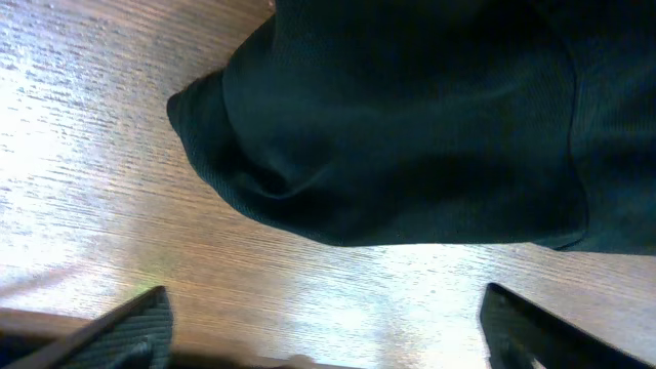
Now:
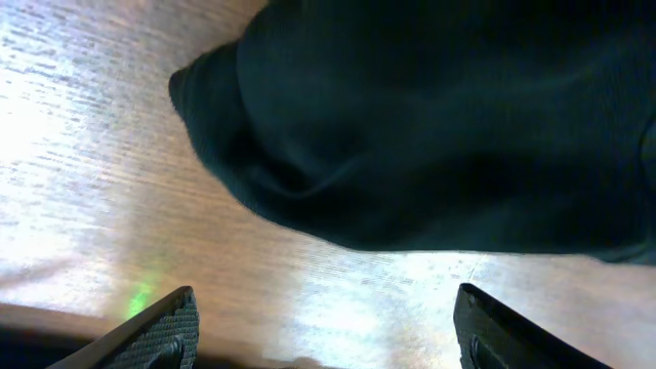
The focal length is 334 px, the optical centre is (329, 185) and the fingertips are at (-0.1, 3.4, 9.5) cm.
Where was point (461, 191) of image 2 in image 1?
[420, 189]
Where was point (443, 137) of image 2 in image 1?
[400, 143]
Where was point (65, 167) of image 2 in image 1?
[75, 180]
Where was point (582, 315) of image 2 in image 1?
[556, 304]
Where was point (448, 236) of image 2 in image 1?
[412, 228]
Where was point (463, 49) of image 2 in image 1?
[406, 71]
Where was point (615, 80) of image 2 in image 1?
[533, 91]
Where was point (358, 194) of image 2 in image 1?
[332, 194]
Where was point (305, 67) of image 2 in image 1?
[279, 89]
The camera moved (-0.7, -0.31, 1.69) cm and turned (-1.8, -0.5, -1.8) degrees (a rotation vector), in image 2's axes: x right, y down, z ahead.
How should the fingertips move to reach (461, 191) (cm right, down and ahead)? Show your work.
Match in image 1: (420, 189)
Lens distortion: small
With the camera's turn undone = (420, 189) rotated by (1.8, 0.5, 1.8) degrees = (423, 181)
Shift in x = 423 − 461 = -38 px
Pixels from centre = 423 − 329 = 94 px
Depth = (focal length × move right − pixels from centre × move ahead) / shift = (334 × (-0.7) − 94 × 1.69) / (-38) = (-233.8 − 158.86) / (-38) = -392.66 / (-38) = 10.3 cm
Right of the camera = (x − centre x) × depth / focal length = (461 − 329) × 10.3 / 334 = 4.1 cm
Down from the camera = (y − centre y) × depth / focal length = (191 − 185) × 10.3 / 334 = 0.2 cm
From the fingertips = (right, down, depth) − fingertips = (4.1, 0.2, 10.3) − (-0.1, 3.4, 9.5) = (4.2, -3.2, 0.8) cm
Between the fingers? no
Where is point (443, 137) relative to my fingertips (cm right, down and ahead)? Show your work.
Match in image 1: (400, 143)
Lens distortion: small
With the camera's turn undone = (400, 143) rotated by (1.8, 0.5, 1.8) degrees = (405, 135)
Shift in x = 405 − 443 = -38 px
Pixels from centre = 405 − 329 = 76 px
Depth = (focal length × move right − pixels from centre × move ahead) / shift = (334 × (-0.7) − 76 × 1.69) / (-38) = (-233.8 − 128.44) / (-38) = -362.24 / (-38) = 9.5 cm
Right of the camera = (x − centre x) × depth / focal length = (443 − 329) × 9.5 / 334 = 3.2 cm
Down from the camera = (y − centre y) × depth / focal length = (137 − 185) × 9.5 / 334 = -1.4 cm
From the fingertips = (right, down, depth) − fingertips = (3.2, -1.4, 9.5) − (-0.1, 3.4, 9.5) = (3.3, -4.8, 0.0) cm
Between the fingers? no
